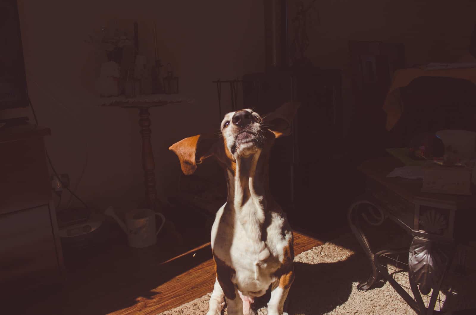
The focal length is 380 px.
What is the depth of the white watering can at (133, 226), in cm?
227.3
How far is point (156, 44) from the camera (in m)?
2.33
